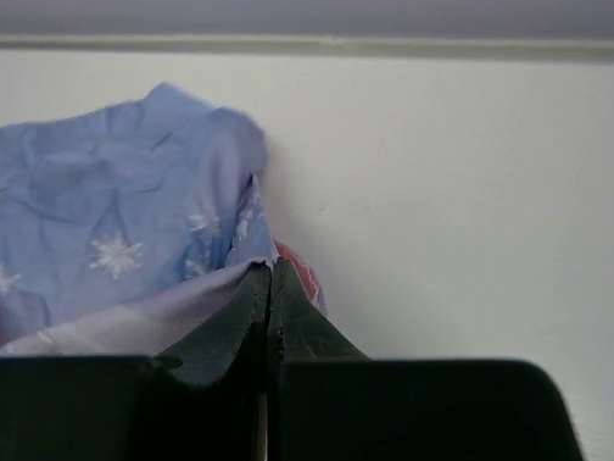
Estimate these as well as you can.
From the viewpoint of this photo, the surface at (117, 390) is 0.03 m away.
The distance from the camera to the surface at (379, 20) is 0.52 m.
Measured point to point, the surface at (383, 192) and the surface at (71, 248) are 0.32 m apart.
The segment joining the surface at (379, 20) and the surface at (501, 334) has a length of 0.35 m.
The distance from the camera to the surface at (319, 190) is 0.46 m.
